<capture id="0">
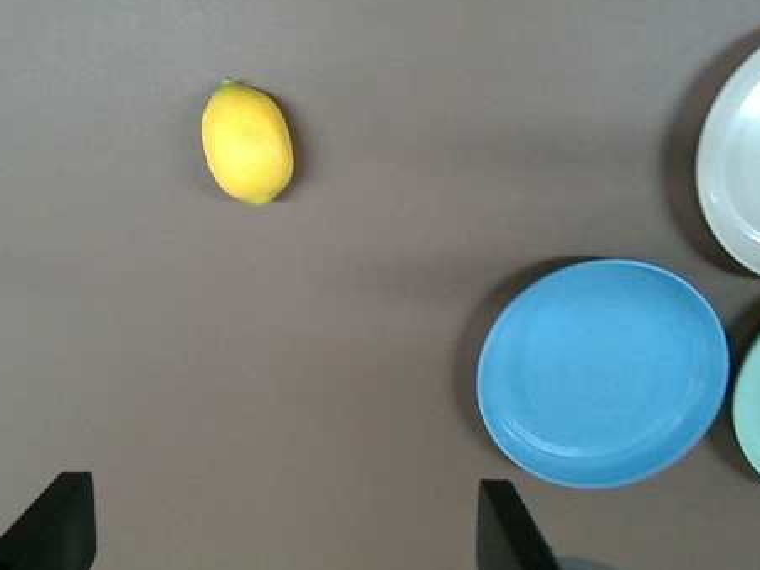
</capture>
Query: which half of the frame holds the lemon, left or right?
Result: Left
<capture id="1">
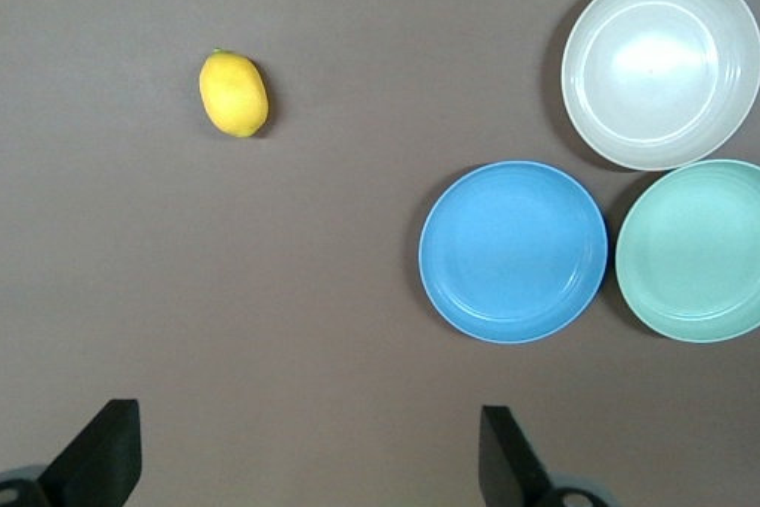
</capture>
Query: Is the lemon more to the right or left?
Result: Left
